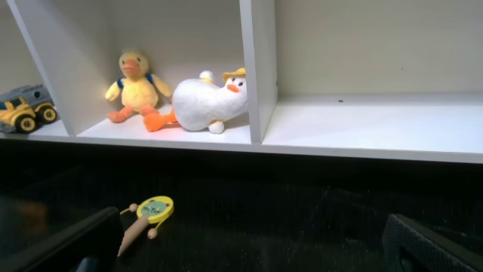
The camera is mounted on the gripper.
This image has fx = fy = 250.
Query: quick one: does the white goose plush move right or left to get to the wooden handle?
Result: Left.
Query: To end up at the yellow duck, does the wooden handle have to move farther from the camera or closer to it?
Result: Farther.
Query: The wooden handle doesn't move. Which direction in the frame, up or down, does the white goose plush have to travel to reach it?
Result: Down.
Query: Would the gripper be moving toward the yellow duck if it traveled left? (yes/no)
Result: Yes.
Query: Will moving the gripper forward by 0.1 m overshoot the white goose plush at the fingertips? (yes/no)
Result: No.
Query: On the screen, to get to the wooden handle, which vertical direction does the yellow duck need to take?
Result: Down.
